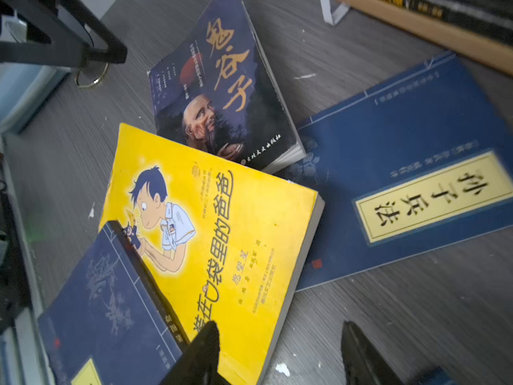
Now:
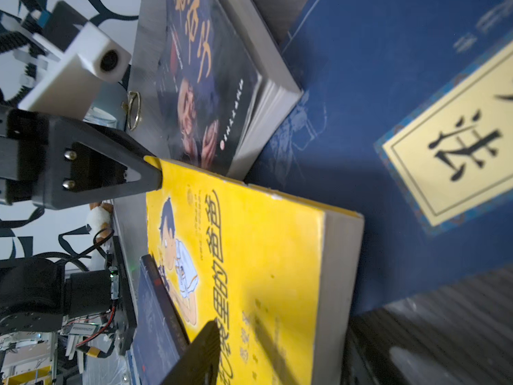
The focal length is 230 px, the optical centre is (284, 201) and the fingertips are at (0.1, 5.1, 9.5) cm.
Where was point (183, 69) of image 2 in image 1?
[203, 88]
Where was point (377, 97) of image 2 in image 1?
[356, 178]
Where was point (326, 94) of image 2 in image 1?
[329, 164]
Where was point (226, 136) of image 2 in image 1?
[250, 158]
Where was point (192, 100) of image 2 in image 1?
[212, 117]
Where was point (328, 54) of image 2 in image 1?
[332, 145]
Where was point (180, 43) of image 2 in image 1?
[204, 66]
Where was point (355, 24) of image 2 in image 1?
[350, 139]
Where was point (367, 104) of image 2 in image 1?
[351, 179]
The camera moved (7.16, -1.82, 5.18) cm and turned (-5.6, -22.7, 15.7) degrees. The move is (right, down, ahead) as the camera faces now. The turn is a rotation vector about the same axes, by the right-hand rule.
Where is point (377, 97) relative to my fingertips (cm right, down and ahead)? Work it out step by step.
Same point in image 1: (356, 178)
Lens distortion: small
Corrected for the turn = (356, 178) rotated by (5.6, 22.7, -15.7) degrees = (463, 108)
Parallax in x = 463 − 377 = 86 px
Pixels from centre = 463 − 284 = 179 px
Depth = (focal length × move right − pixels from centre × move ahead) / parallax = (230 × 7.16 − 179 × 5.18) / 86 = (1646.8 − 927.22) / 86 = 719.58 / 86 = 8.4 cm
Right of the camera ≈ 3.4 cm
Down from the camera ≈ -3.5 cm
Offset = (right, down, depth) − fingertips = (3.4, -3.5, 8.4) − (0.1, 5.1, 9.5) = (3.3, -8.6, -1.1) cm
Would the fingertips close on that exact spot? no
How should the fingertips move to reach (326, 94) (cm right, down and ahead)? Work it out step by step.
Same point in image 1: (329, 164)
Lens distortion: small
Corrected for the turn = (329, 164) rotated by (5.6, 22.7, -15.7) degrees = (420, 105)
Parallax in x = 420 − 326 = 94 px
Pixels from centre = 420 − 284 = 136 px
Depth = (focal length × move right − pixels from centre × move ahead) / parallax = (230 × 7.16 − 136 × 5.18) / 94 = (1646.8 − 704.48) / 94 = 942.32 / 94 = 10.0 cm
Right of the camera ≈ 1.9 cm
Down from the camera ≈ -4.4 cm
Offset = (right, down, depth) − fingertips = (1.9, -4.4, 10.0) − (0.1, 5.1, 9.5) = (1.8, -9.5, 0.5) cm
Would the fingertips close on that exact spot? no
